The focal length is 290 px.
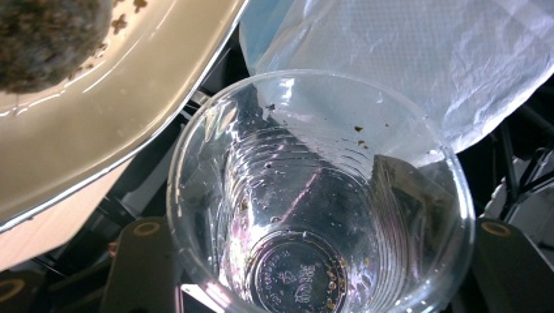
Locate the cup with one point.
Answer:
[320, 196]

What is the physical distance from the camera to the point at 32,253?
0.360 meters

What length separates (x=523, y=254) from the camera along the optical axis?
0.062 meters

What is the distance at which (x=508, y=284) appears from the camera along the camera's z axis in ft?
0.179

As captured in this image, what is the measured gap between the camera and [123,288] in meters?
0.055

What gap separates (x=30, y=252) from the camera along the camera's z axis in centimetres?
35.6

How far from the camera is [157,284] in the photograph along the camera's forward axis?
5.6 cm

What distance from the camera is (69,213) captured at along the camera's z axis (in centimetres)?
37.8

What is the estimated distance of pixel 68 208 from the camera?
367 mm
